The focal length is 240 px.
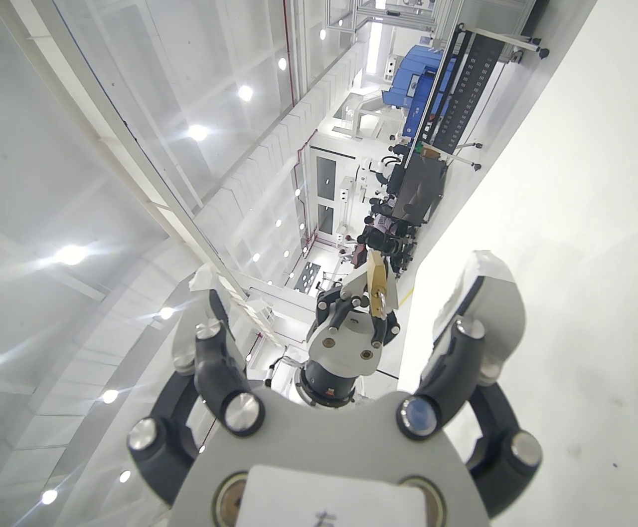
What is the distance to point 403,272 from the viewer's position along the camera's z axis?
4.796 meters

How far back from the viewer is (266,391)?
7.3 cm
